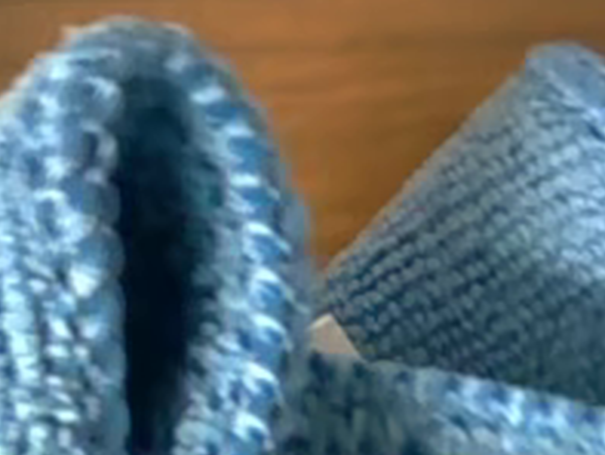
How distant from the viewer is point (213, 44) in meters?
0.174

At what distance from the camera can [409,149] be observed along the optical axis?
154 millimetres

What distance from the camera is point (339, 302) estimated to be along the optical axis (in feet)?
0.432

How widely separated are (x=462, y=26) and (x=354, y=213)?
0.032m

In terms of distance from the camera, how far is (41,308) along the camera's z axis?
75 mm

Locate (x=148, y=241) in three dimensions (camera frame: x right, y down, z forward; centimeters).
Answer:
(-1.3, 0.1, 8.3)

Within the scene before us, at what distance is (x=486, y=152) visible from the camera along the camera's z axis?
13.3 centimetres

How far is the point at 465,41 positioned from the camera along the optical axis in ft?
0.521

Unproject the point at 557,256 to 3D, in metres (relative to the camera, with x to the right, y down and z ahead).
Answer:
(0.028, 0.004, 0.125)

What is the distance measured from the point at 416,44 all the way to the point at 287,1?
0.024m

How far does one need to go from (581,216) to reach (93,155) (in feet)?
0.215

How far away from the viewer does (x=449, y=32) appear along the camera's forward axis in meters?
0.160

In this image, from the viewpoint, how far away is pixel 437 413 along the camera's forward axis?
9.7 cm

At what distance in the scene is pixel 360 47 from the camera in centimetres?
16.4

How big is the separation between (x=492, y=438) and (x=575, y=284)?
3.1 centimetres

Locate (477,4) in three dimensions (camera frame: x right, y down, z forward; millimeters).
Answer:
(24, -32, 161)
